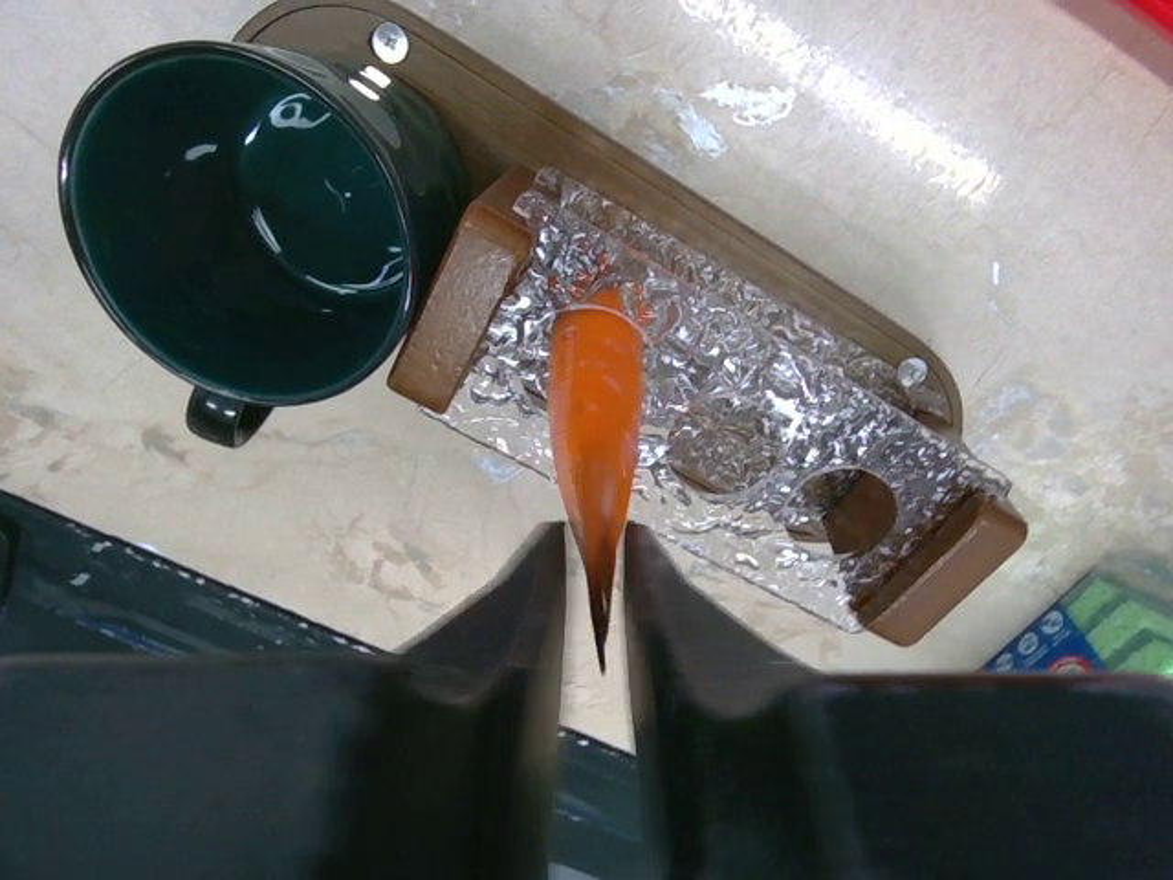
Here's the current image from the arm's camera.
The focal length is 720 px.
> Let me know whether the dark green cup exceeds 20 centimetres in width. (yes/no)
No
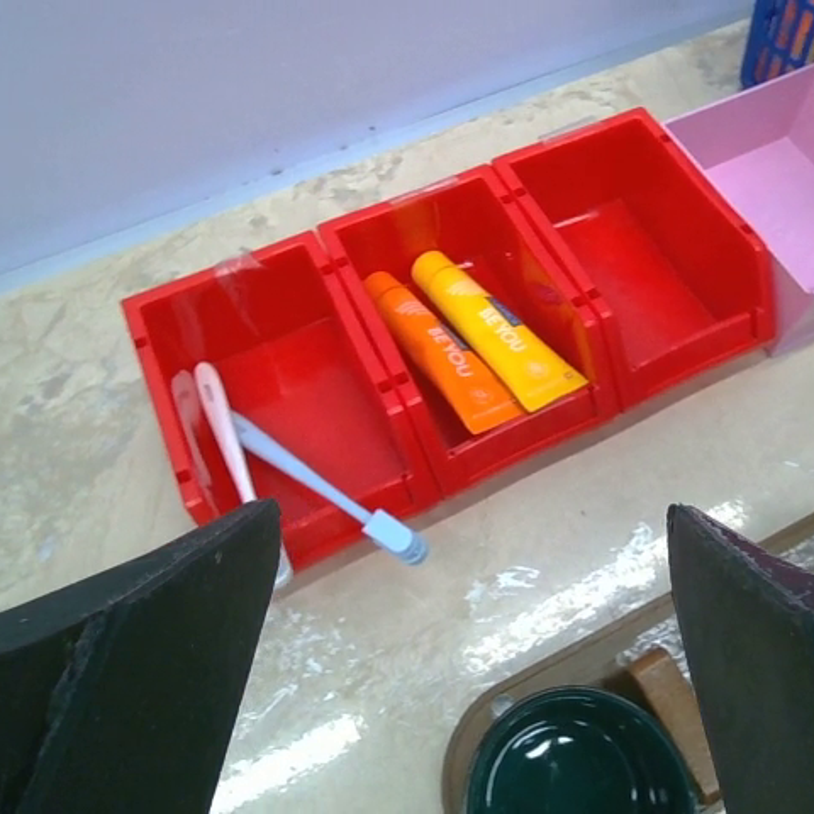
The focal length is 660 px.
> Let me know whether the yellower tube located at (536, 373) exceeds 1.4 centimetres in width. (yes/no)
Yes
